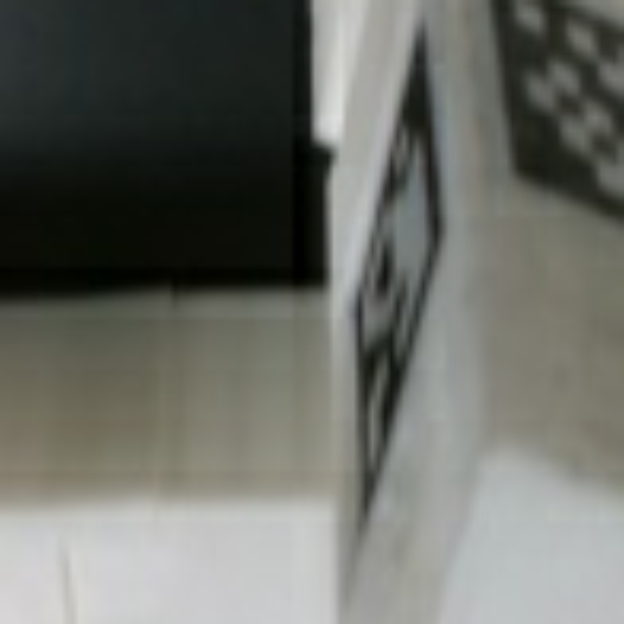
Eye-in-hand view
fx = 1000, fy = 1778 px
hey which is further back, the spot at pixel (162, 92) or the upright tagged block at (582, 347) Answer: the spot at pixel (162, 92)
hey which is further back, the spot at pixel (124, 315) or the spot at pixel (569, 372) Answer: the spot at pixel (124, 315)
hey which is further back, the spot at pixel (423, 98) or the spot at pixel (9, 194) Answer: the spot at pixel (9, 194)
